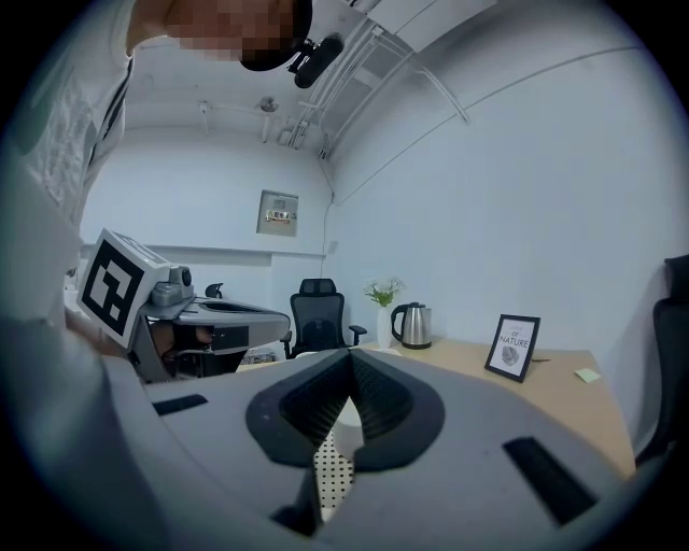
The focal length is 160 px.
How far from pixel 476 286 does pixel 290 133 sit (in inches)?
100.13

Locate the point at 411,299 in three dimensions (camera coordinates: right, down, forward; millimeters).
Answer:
(449, 192, 1071)

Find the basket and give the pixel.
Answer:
[331,469]

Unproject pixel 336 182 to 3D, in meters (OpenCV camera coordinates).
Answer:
(-0.139, -1.219, 2.050)

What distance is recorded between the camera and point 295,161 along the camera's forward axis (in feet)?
6.333

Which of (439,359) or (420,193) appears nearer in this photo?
(439,359)

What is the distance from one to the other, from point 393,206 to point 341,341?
1.394 metres

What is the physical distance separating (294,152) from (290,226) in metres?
1.122

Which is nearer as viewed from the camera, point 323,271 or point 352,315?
point 352,315

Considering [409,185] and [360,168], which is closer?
[409,185]

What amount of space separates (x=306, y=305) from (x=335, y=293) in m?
0.323

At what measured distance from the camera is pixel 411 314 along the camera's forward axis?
0.786 meters

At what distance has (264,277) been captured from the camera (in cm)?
175.4

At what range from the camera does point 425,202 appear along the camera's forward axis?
3.165ft

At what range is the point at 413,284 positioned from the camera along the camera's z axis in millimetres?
1059

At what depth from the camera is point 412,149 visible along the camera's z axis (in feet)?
3.300

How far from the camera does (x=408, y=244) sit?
1097 mm

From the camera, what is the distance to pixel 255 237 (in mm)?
1681
